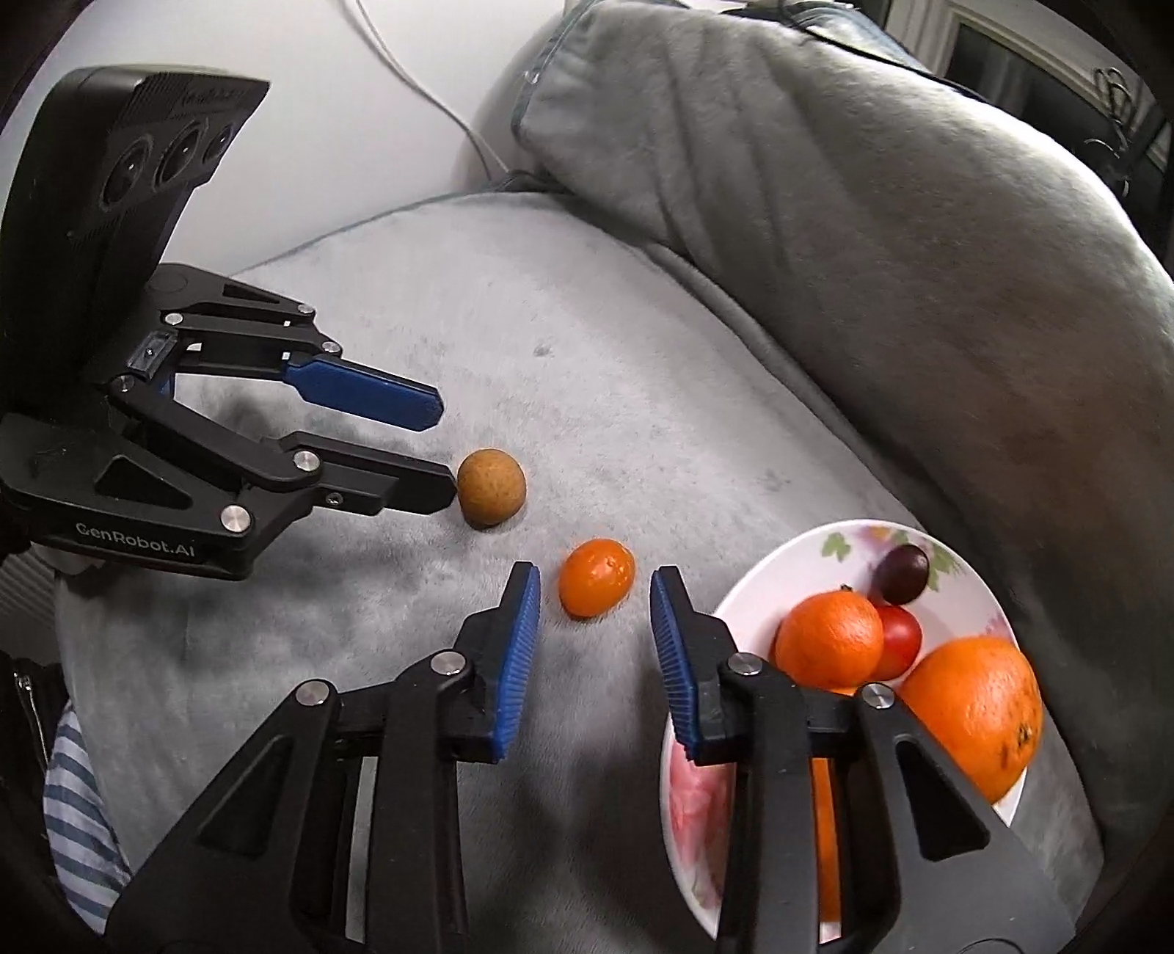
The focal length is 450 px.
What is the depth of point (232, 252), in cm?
24.8
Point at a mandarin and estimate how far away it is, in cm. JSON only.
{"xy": [830, 641], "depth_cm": 11.2}
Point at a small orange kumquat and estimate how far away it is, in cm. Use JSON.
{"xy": [596, 577], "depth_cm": 14.5}
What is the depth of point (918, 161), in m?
0.118
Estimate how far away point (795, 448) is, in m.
0.211
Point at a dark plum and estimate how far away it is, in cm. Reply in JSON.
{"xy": [904, 573], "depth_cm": 13.4}
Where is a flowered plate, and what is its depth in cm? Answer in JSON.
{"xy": [946, 555], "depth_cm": 14.7}
